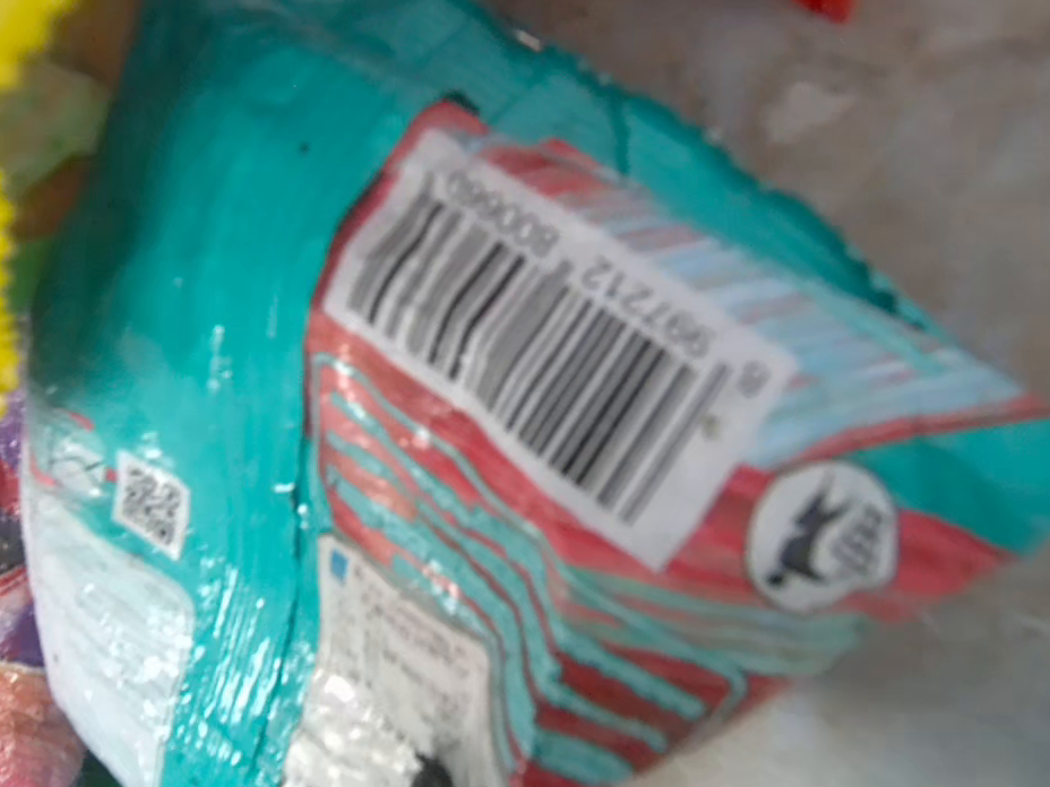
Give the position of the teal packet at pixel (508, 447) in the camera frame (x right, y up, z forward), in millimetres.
(2, -5, 60)
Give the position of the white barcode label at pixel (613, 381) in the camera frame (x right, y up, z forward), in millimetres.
(10, 0, 58)
